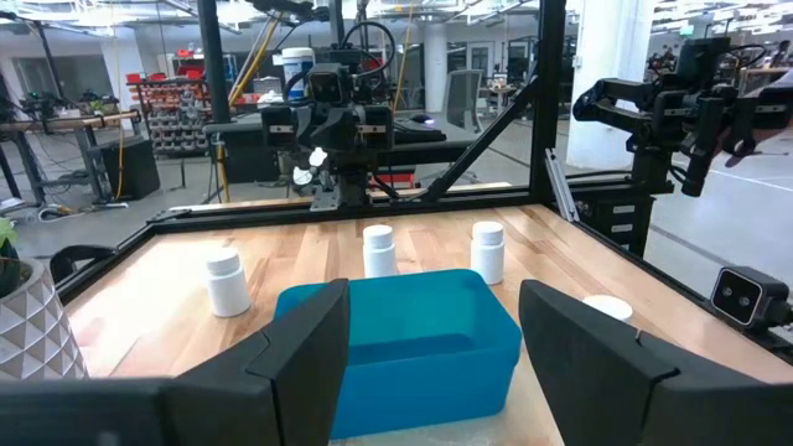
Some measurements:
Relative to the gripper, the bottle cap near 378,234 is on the left.
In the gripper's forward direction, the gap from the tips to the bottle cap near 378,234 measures 41.6 centimetres.
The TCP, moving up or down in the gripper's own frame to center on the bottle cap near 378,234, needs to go 14.2 centimetres down.
